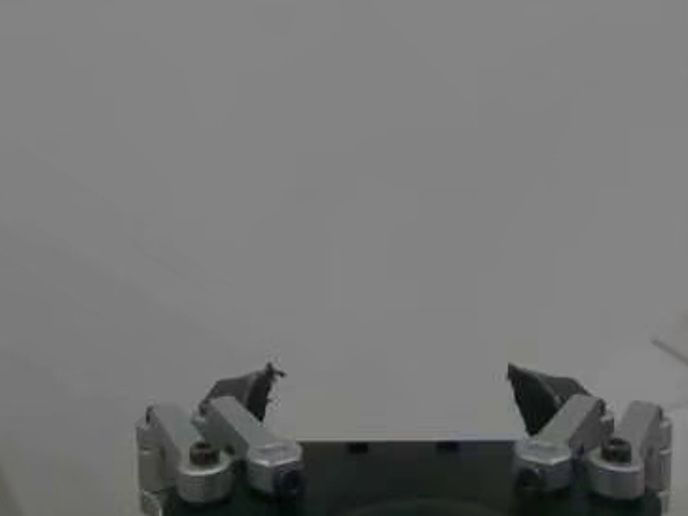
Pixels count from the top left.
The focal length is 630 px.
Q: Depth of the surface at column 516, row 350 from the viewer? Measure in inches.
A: approx. 24.6 inches
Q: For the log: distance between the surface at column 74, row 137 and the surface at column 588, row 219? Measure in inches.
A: approx. 19.5 inches
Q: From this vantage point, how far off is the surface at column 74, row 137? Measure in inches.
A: approx. 23.1 inches
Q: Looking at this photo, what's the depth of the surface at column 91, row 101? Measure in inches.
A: approx. 22.8 inches
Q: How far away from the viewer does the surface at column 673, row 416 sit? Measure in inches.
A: approx. 24.8 inches
